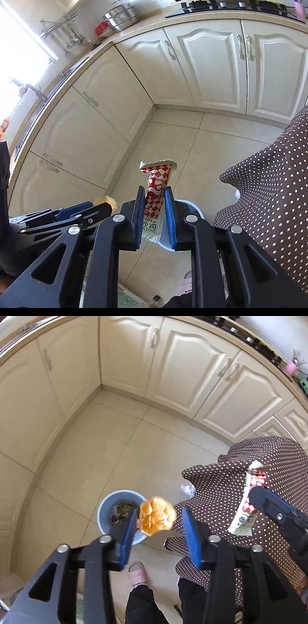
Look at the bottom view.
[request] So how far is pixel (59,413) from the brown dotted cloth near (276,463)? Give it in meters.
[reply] Approximately 1.063 m.
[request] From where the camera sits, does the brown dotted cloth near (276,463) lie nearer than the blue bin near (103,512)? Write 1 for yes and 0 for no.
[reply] 1
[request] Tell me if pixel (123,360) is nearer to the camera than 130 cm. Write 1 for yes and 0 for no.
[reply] 1
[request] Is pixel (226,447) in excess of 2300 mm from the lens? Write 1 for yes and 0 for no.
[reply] 0
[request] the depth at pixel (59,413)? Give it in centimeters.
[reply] That's 73.2 cm.
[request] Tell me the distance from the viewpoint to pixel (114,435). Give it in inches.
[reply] Maybe 38.4 in.
